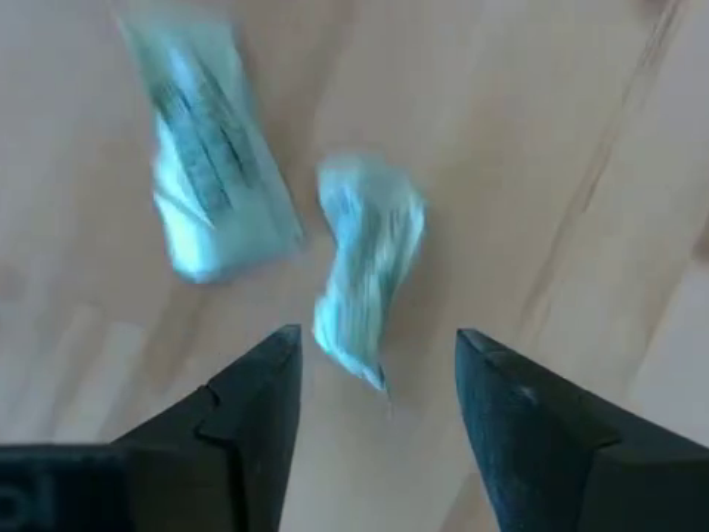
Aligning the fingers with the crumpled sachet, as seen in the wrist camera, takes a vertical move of 1.6 centimeters up.
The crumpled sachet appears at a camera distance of 11.8 centimeters.
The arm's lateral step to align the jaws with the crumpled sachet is 0.3 centimeters left.
